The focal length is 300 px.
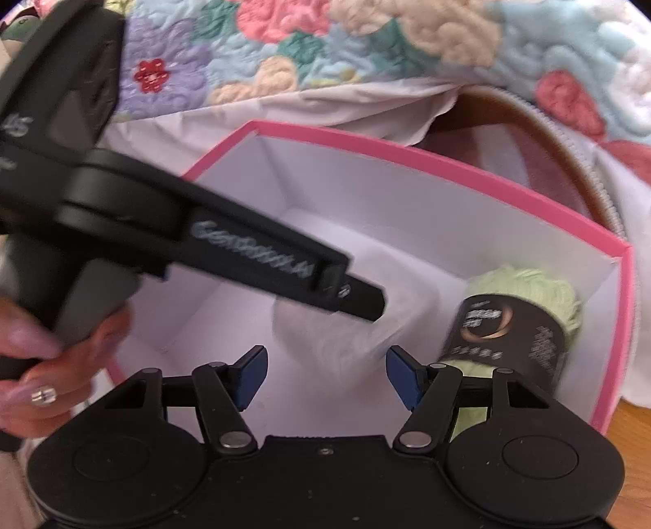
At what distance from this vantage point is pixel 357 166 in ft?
0.657

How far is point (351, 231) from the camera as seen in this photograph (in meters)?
0.277

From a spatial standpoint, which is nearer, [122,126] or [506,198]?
[506,198]

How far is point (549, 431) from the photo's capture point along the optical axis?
0.156ft

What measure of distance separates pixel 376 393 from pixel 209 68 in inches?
13.45

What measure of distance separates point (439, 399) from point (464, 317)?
0.099 m

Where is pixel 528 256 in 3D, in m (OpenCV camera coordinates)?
(0.120, -0.007, 0.151)

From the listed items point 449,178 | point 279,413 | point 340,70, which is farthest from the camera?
point 340,70

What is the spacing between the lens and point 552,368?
0.373 ft

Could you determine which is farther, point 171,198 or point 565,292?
point 565,292

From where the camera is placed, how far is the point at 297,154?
231 mm

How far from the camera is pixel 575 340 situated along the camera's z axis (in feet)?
0.407

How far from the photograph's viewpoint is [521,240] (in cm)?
14.9

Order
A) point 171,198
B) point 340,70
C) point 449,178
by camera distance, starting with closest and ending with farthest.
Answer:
point 171,198 < point 449,178 < point 340,70

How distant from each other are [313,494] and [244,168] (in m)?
0.253

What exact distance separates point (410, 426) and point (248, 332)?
0.670ft

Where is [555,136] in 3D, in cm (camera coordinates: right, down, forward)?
(12.9, -7.5, 12.4)

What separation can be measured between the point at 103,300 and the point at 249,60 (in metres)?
0.272

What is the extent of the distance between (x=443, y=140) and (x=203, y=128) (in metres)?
0.255

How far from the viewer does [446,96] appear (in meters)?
0.191

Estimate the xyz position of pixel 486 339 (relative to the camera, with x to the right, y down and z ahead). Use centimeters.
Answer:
(8.0, 3.6, 13.2)

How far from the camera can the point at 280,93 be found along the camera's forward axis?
10.13 inches

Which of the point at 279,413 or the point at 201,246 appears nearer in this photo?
the point at 201,246
